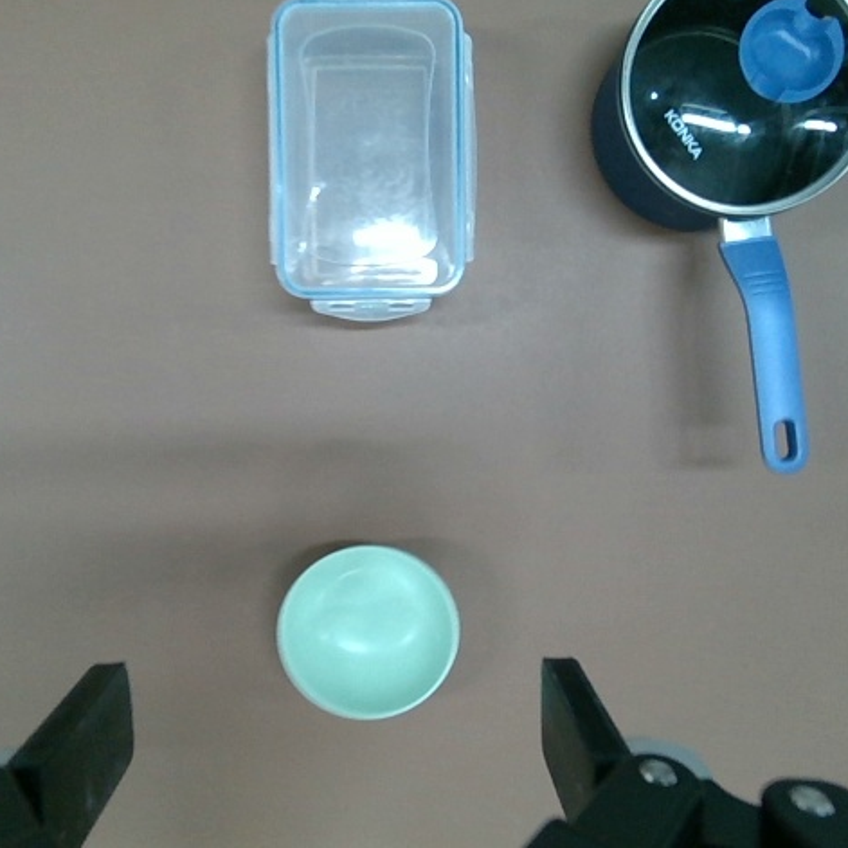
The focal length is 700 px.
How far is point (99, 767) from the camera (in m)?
0.132
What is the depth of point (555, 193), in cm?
53.7
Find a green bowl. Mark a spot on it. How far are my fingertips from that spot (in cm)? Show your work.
Where the fingertips would meet: pixel (336, 672), depth ≈ 16.4 cm
Green bowl: pixel (368, 622), depth ≈ 56.7 cm
Ahead = object depth - fingertip depth = 56.7 - 16.4 = 40.3 cm
Right of the fingertips ≈ -0.1 cm
Down from the fingertips ≈ 10.6 cm
Straight-line distance = √(ahead² + right² + down²) = √(40.3² + (-0.1)² + 10.6²) = 41.7 cm
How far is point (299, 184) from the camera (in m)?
0.494
